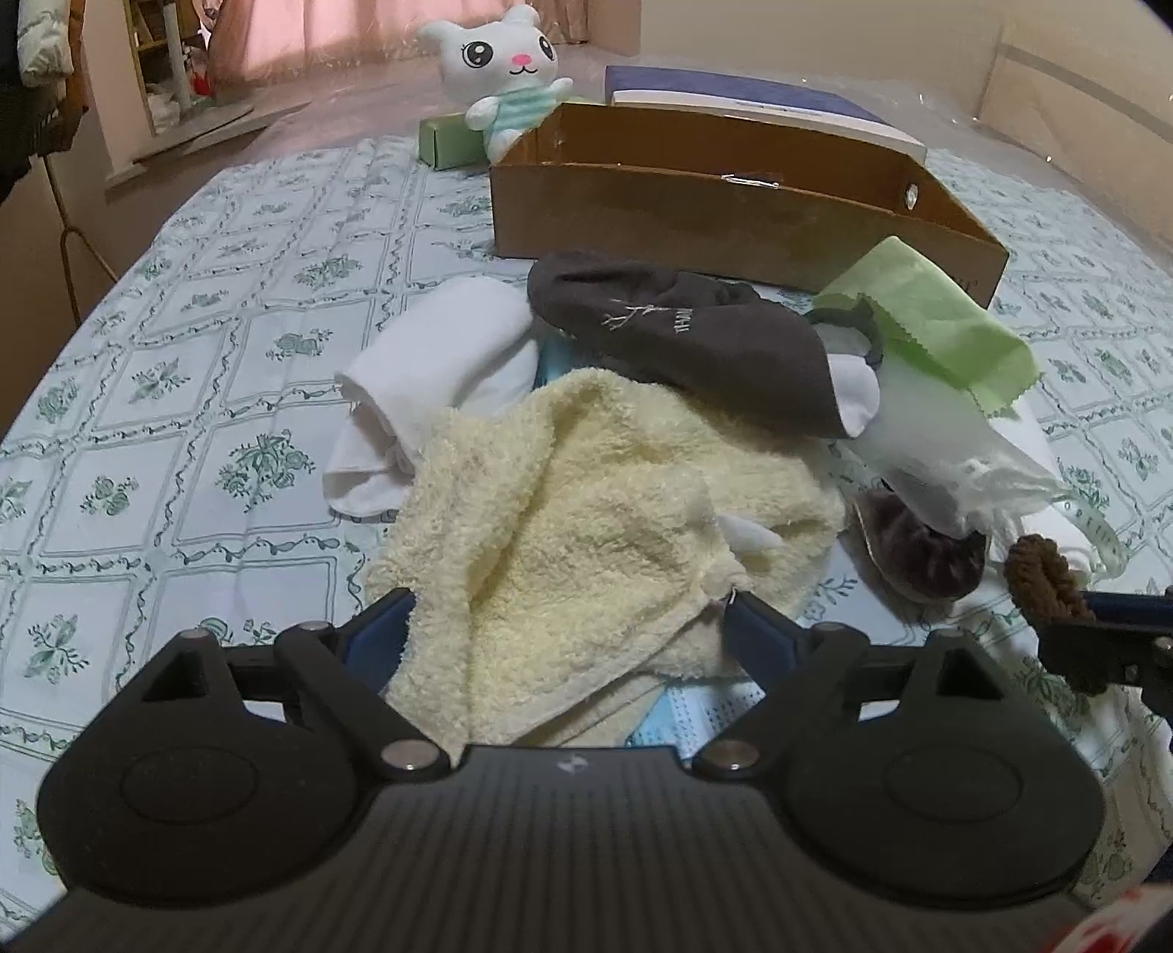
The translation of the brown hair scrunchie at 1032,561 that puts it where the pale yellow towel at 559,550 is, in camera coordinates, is 154 mm left, 8 mm up and 17 mm forward.
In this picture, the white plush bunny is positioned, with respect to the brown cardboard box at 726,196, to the left.
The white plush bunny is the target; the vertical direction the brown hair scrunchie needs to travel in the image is up.
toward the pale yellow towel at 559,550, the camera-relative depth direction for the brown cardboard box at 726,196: closer
